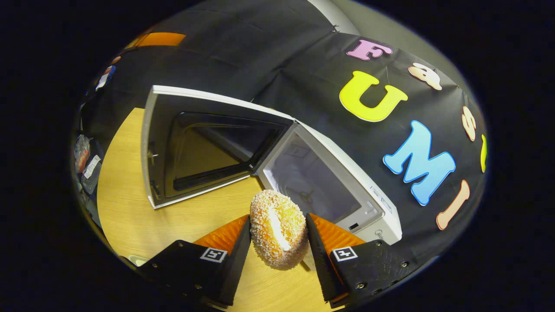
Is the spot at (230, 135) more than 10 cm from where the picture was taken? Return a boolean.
true

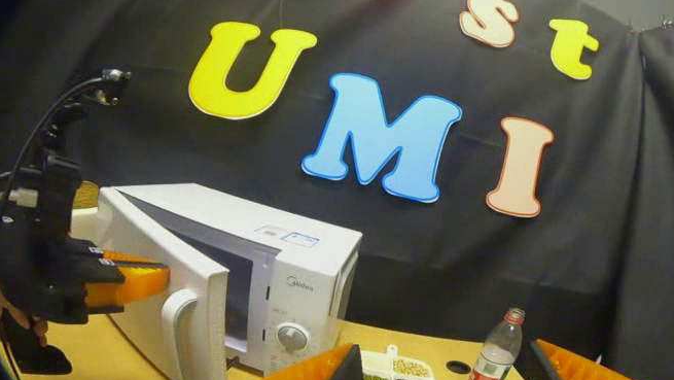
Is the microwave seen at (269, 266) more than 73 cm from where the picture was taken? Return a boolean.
false

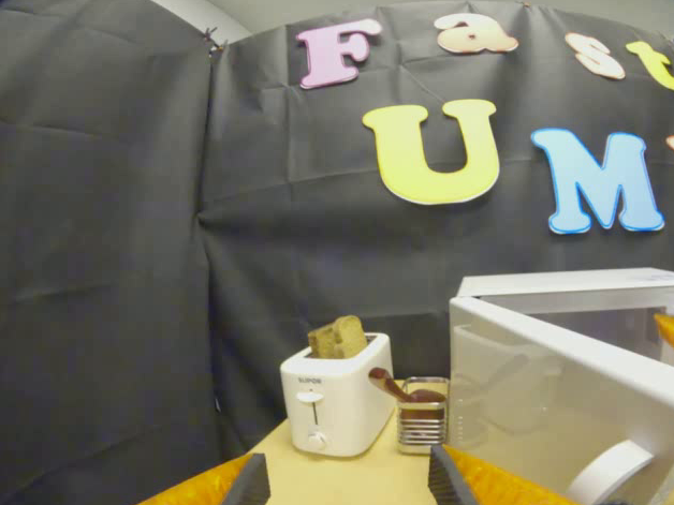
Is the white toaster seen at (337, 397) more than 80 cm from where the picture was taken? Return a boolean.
false

